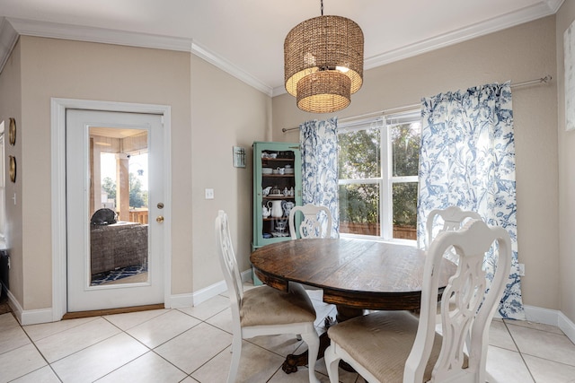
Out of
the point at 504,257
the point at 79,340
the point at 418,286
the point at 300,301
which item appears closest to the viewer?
the point at 504,257

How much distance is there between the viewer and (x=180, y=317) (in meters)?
2.39

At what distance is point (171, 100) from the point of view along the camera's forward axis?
2.64 metres

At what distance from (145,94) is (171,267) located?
1819 mm

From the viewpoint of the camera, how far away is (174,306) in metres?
2.59

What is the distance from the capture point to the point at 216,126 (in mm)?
2998

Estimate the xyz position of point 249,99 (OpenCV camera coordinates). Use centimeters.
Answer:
(-54, -131, 351)

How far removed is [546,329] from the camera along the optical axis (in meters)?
2.09

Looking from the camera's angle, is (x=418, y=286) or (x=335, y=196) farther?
(x=335, y=196)

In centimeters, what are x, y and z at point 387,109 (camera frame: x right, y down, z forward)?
(118, -96, 294)

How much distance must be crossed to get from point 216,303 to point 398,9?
11.0 feet

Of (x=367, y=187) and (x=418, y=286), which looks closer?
(x=418, y=286)

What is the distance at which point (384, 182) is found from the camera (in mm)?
3043

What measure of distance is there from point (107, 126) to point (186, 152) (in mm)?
797

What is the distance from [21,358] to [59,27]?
9.10 ft

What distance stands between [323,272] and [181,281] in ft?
6.20

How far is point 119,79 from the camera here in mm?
2492

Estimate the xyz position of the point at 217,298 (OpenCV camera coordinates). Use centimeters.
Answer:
(-79, 122, 283)

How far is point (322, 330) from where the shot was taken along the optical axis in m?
2.12

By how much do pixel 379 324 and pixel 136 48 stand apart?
321 centimetres

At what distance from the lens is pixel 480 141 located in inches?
92.9

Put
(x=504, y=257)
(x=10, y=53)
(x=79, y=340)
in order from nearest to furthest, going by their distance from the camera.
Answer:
(x=504, y=257) → (x=79, y=340) → (x=10, y=53)

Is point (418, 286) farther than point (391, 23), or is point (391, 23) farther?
point (391, 23)
